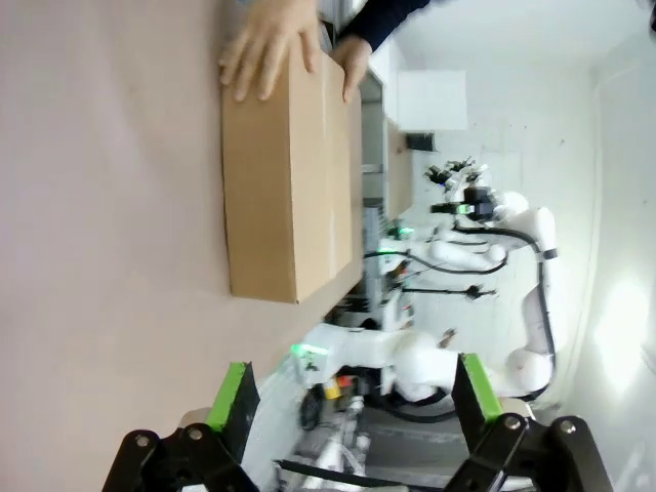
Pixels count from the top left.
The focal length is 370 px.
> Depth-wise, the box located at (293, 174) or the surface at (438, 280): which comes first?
Looks like the box located at (293, 174).
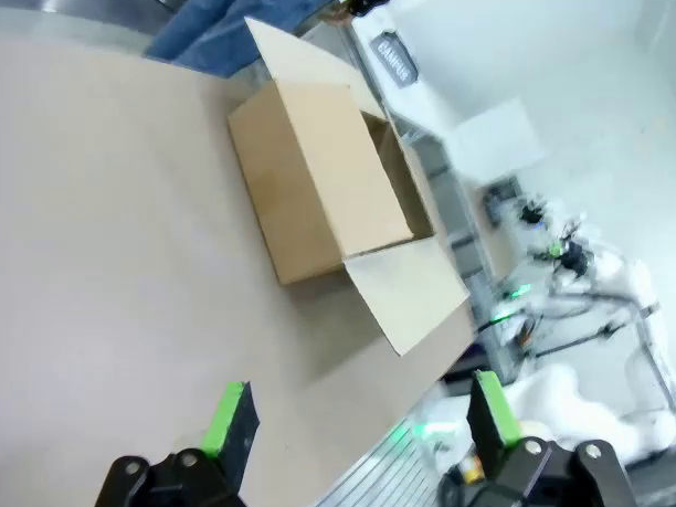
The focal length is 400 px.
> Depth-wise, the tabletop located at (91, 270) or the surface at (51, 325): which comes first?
Looks like the surface at (51, 325).
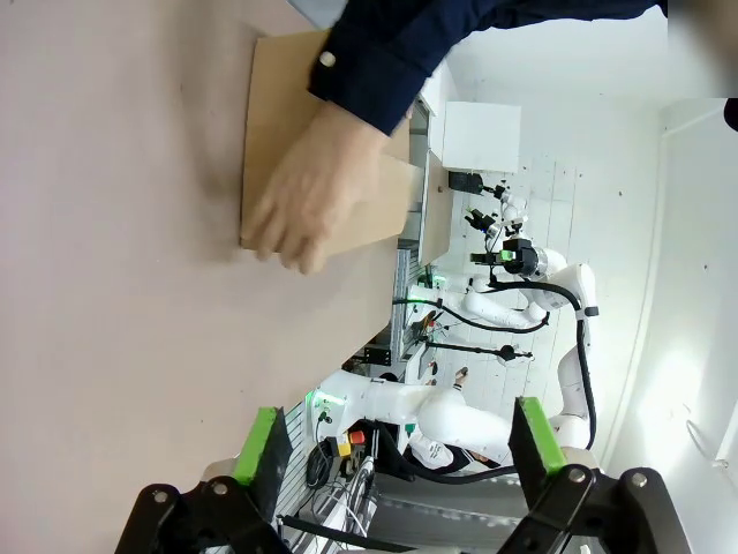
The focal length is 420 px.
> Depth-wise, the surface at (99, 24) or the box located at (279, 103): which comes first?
Looks like the surface at (99, 24).
